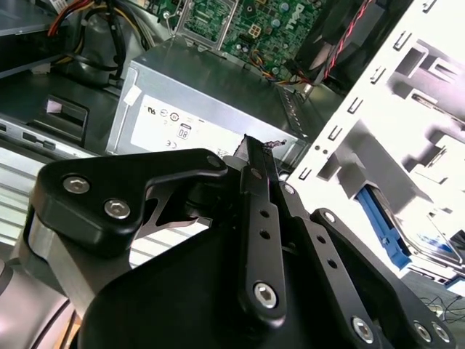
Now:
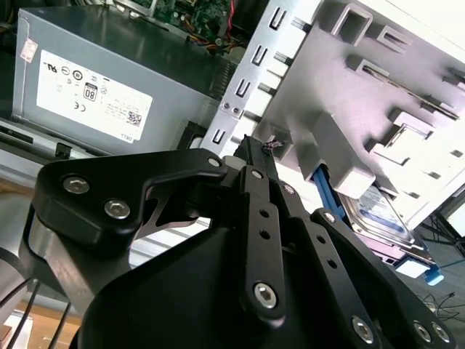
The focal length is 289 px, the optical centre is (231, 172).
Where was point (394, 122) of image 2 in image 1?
[436, 144]
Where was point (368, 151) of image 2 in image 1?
[409, 171]
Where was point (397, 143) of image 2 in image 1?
[437, 164]
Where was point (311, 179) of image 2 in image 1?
[355, 199]
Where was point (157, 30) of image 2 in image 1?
[216, 60]
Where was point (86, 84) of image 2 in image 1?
[181, 125]
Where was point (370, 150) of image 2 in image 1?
[410, 170]
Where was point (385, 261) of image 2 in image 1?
[437, 281]
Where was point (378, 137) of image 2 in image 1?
[418, 158]
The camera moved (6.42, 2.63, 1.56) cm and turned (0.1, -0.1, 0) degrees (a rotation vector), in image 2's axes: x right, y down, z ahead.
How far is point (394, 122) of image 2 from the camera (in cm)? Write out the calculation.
In image 1: (436, 144)
Lens distortion: small
Corrected for the turn = (436, 144) rotated by (-0.1, 0.1, 0) degrees = (437, 144)
Shift in x = 437 - 394 = 43 px
Pixels from centre = 437 - 231 = 206 px
Depth = (focal length · move right - pixels from centre · move ahead) / shift = (289 · 6.42 - 206 · 1.56) / 43 = (1855.38 - 321.36) / 43 = 1534.02 / 43 = 35.7 cm
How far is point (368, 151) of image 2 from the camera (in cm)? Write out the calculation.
In image 1: (409, 171)
Lens distortion: small
Corrected for the turn = (409, 171) rotated by (-0.1, 0.1, 0) degrees = (410, 172)
Shift in x = 410 - 368 = 42 px
Pixels from centre = 410 - 231 = 179 px
Depth = (focal length · move right - pixels from centre · move ahead) / shift = (289 · 6.42 - 179 · 1.56) / 42 = (1855.38 - 279.24) / 42 = 1576.14 / 42 = 37.5 cm
